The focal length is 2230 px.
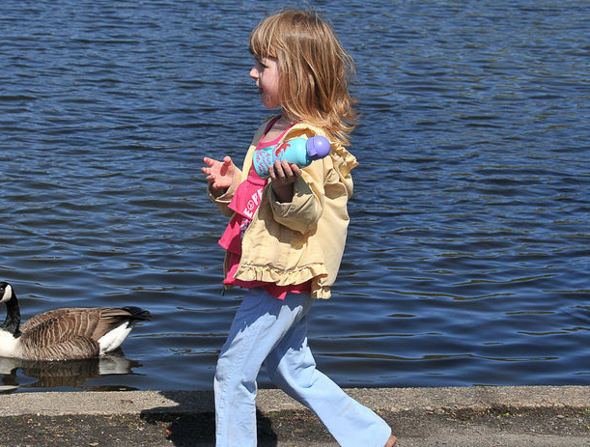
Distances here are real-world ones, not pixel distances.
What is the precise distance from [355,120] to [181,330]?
27.1 feet

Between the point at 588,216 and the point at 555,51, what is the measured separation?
44.2ft

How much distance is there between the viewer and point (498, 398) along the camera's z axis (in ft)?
33.4

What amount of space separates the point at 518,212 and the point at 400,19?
17033 millimetres

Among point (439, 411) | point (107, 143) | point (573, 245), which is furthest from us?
point (107, 143)

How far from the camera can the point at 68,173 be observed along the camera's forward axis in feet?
74.7

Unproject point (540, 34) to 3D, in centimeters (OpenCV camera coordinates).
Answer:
(409, -316, 3705)

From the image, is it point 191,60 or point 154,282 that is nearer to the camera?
point 154,282

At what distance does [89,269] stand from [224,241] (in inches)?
410

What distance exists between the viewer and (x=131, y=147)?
24884 mm

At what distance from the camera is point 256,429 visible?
867 centimetres

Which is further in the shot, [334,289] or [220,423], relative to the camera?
[334,289]

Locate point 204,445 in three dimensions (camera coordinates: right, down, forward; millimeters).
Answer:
(-376, 921, 9262)

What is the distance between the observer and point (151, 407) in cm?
981

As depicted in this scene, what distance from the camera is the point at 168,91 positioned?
29.5 meters

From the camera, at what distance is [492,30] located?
37188mm

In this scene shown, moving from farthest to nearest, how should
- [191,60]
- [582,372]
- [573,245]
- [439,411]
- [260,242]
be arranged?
[191,60] → [573,245] → [582,372] → [439,411] → [260,242]

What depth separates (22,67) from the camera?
30697mm

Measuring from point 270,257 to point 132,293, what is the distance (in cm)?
993

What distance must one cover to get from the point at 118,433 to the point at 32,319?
7.14 meters

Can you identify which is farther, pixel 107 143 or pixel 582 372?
pixel 107 143

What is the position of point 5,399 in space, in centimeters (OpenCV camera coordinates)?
(-129, 78, 998)

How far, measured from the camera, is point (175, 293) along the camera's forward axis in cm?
1769
